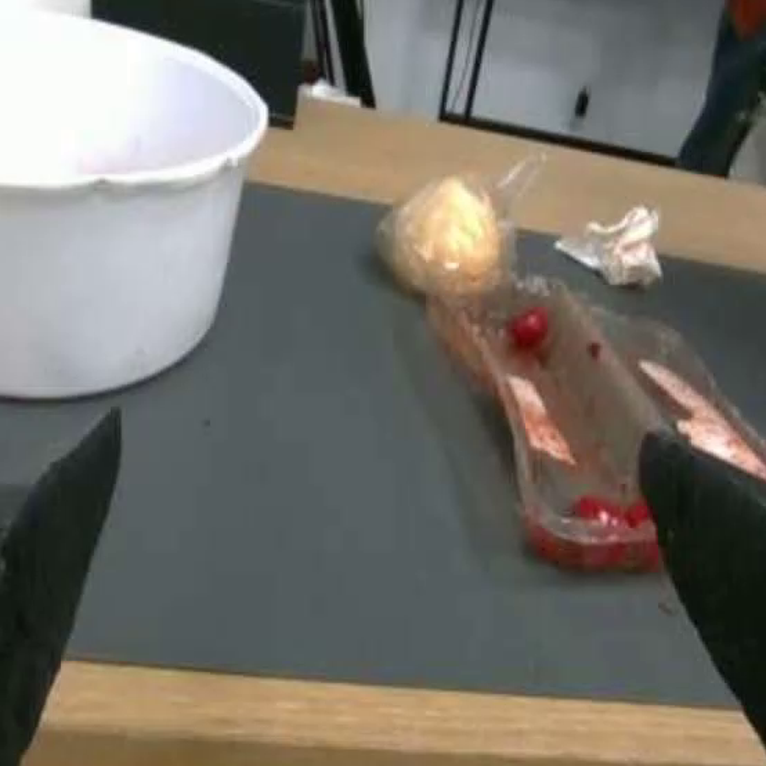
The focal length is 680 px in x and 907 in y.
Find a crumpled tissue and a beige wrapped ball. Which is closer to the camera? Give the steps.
Crumpled tissue: at (617, 245), depth ≈ 54.0 cm
Beige wrapped ball: at (445, 231), depth ≈ 44.7 cm
Depths: 44.7 < 54.0
Closer: beige wrapped ball
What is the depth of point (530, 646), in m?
0.276
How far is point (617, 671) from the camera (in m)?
0.275
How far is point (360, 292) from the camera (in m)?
0.457
